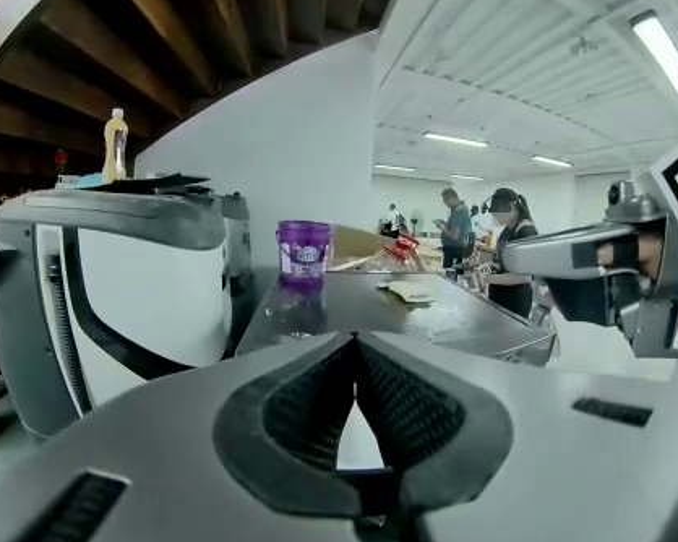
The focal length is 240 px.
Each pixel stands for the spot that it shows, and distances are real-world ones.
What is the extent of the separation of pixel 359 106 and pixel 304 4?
79.3 centimetres

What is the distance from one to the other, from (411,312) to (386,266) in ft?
1.62

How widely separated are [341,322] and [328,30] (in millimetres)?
1944

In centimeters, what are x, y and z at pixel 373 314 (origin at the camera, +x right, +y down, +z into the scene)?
(7.6, 9.6, 54.8)

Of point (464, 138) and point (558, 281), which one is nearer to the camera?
point (558, 281)

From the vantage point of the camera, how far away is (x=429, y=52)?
162.8cm

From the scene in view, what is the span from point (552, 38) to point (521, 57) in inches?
15.32

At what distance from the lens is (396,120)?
3.40 meters

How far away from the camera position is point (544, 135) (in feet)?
9.63

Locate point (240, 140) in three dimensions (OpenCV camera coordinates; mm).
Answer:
(-686, -859, 1455)

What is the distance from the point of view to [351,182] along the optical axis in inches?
65.99

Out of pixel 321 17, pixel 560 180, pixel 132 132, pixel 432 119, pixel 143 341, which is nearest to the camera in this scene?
pixel 143 341

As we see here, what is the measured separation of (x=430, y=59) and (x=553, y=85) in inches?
59.84

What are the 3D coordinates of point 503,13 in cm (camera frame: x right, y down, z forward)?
(123.0, -182.6, 95.0)

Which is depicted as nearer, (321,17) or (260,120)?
(321,17)

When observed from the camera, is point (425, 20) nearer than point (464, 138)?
Yes

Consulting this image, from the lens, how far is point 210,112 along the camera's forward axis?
1.36 metres

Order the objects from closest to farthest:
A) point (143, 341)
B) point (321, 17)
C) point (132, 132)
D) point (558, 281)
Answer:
point (558, 281) → point (143, 341) → point (321, 17) → point (132, 132)

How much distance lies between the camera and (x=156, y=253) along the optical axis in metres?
0.43

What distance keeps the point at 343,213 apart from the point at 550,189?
5893 millimetres

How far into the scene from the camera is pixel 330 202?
1685mm

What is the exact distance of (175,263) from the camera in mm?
467

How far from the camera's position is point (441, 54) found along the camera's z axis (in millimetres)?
1615
